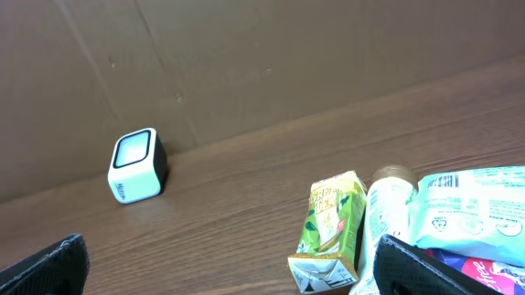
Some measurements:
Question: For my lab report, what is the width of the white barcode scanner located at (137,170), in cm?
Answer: Approx. 10.9 centimeters

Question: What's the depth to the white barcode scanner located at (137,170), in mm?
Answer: Approx. 510 millimeters

